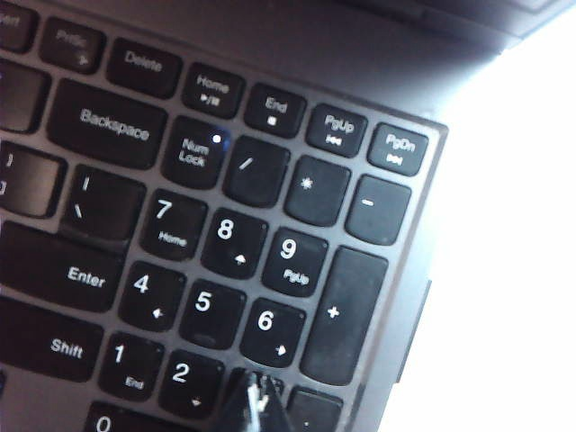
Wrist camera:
[request] move needed by the fingertips to reach the laptop at (x=219, y=166), gripper frame
Answer in inches.
[reply] 0.4 left; 1.6 up; 1.1 forward
